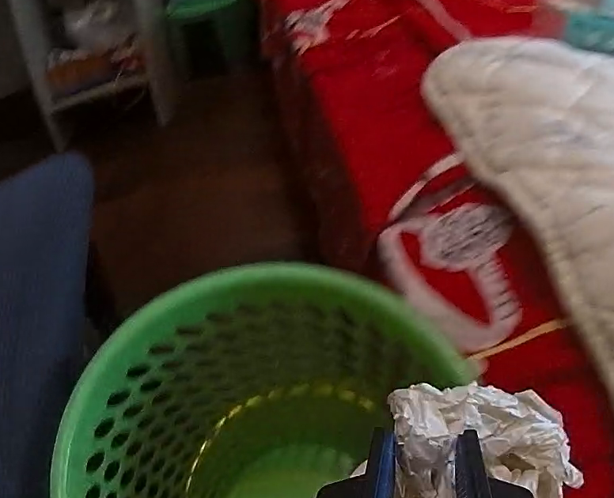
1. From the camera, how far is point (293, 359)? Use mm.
379mm
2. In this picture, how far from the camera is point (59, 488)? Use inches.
9.5in
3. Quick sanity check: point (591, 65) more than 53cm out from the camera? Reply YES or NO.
NO
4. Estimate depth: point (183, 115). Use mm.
1426mm
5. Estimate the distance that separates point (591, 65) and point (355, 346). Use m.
0.329m
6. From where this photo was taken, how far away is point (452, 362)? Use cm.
26.8cm
